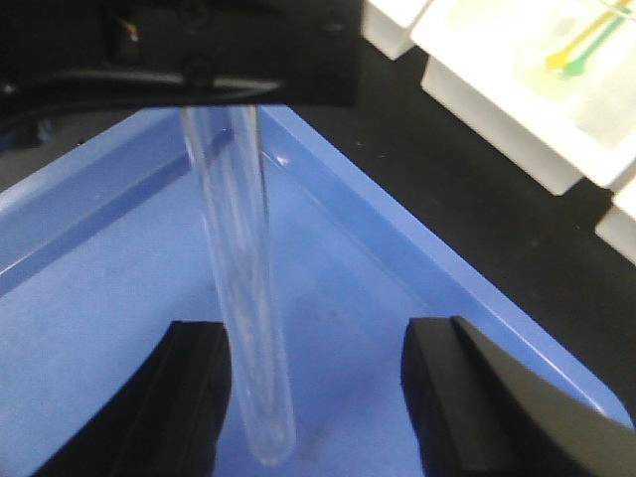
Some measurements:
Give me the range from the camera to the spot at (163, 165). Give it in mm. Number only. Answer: 313
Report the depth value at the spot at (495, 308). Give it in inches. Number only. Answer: 11.1
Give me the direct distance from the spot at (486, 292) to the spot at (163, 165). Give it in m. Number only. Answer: 0.211
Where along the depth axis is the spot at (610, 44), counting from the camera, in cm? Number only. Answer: 32.4
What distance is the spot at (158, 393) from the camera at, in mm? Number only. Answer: 85
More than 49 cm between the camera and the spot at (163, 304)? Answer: no
